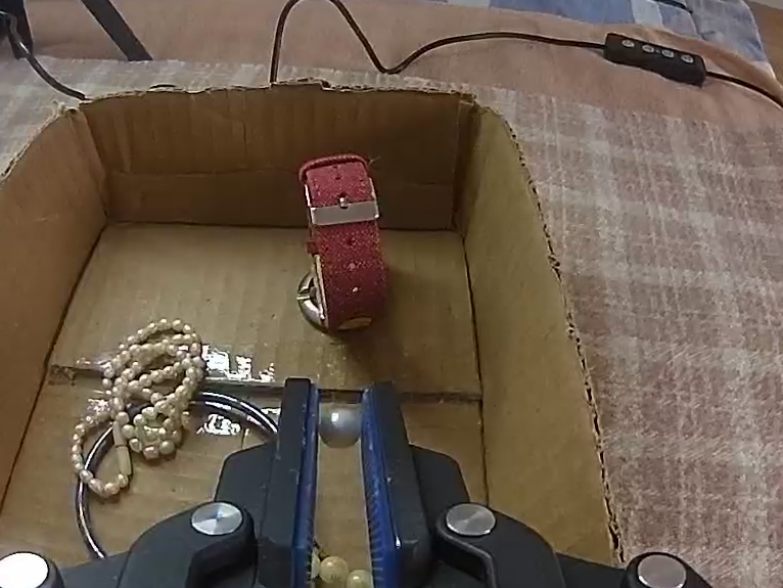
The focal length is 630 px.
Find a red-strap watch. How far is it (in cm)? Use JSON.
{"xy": [348, 284], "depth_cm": 18.0}
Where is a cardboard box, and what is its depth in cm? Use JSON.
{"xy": [148, 206], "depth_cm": 25.7}
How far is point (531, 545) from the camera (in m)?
0.073
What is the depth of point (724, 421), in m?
0.181
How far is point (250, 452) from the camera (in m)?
0.098
